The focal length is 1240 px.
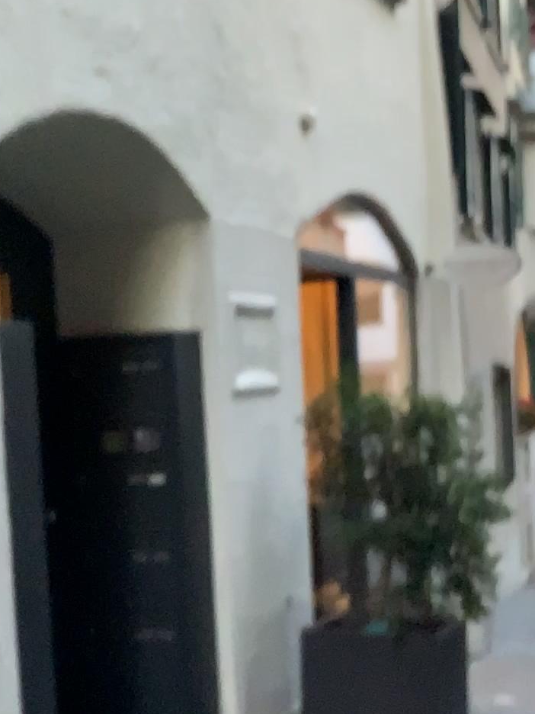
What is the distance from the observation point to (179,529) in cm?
472

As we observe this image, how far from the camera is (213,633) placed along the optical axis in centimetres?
477

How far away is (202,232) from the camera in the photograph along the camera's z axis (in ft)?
15.8

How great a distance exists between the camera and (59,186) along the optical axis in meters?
4.54

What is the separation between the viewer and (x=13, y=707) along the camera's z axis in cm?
332

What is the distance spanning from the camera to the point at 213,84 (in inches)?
193

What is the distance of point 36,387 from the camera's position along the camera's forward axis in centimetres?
480

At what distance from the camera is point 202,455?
4787mm

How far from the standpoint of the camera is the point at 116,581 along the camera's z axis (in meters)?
4.65
